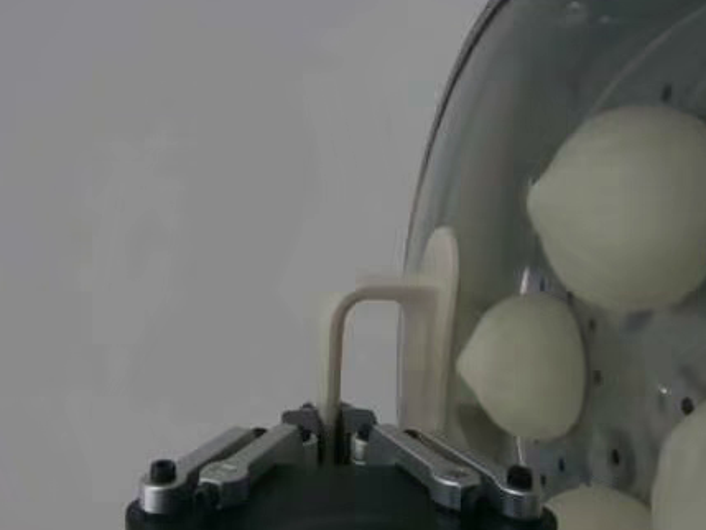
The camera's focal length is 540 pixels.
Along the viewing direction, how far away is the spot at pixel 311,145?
Maybe 49.7 centimeters.

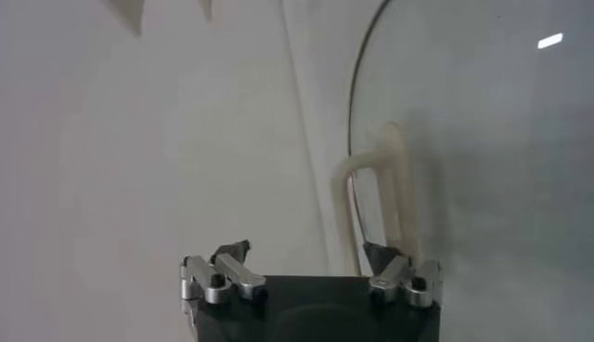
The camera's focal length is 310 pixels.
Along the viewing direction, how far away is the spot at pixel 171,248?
Maybe 53.7 centimeters.

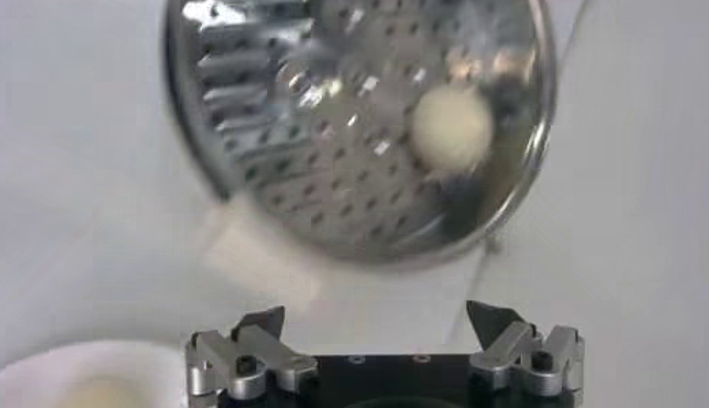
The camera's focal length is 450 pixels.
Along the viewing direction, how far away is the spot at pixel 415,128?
Maybe 38.3 centimeters.

